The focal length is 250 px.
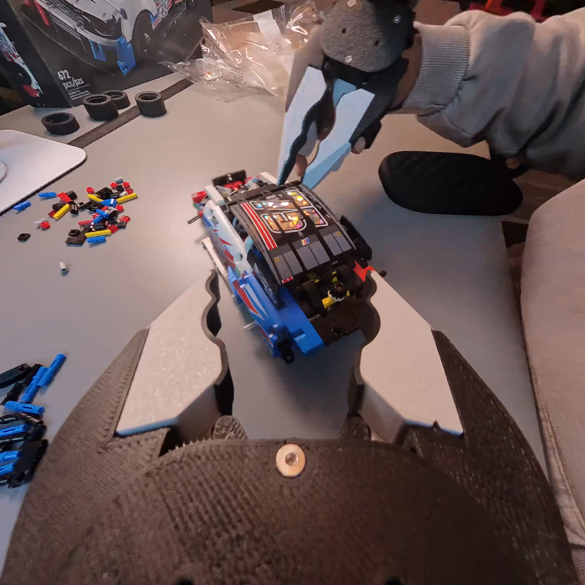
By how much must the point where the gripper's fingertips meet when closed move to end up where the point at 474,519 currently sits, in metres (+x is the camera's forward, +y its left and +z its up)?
(-0.110, -0.032, -0.054)

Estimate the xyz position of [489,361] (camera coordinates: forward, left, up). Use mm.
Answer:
(214, -171, -60)

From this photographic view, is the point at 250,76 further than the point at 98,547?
Yes

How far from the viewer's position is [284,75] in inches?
18.96

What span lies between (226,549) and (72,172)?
0.445m

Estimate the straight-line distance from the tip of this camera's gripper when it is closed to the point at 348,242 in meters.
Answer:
0.067

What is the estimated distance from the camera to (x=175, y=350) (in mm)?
80

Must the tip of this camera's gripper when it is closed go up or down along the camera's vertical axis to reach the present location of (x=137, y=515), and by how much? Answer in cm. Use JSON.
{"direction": "down", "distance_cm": 5.3}

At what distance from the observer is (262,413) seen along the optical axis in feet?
0.593

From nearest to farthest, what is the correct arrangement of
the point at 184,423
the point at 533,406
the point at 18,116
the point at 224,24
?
the point at 184,423 < the point at 533,406 < the point at 18,116 < the point at 224,24

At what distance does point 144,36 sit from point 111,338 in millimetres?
588

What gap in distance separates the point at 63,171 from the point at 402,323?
0.437m

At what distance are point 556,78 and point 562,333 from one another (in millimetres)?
269

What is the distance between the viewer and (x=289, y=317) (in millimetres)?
169

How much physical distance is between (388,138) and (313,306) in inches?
16.01

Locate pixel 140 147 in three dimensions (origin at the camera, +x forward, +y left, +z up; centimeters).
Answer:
(36.4, 22.6, 21.5)

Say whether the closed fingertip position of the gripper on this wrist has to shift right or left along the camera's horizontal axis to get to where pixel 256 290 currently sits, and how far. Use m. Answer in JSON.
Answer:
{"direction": "left", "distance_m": 0.027}

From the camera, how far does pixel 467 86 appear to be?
0.256m

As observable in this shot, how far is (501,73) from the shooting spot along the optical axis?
0.248m

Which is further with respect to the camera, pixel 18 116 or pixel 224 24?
pixel 224 24

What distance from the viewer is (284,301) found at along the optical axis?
17.5cm

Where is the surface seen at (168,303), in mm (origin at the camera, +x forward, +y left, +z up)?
(226, 114, -10)

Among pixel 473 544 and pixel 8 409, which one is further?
pixel 8 409

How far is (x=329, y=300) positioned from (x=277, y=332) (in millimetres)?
44

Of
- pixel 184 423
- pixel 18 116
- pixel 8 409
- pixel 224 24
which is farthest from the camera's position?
pixel 224 24

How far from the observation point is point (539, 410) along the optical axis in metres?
0.190

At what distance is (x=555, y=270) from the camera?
19.9 centimetres
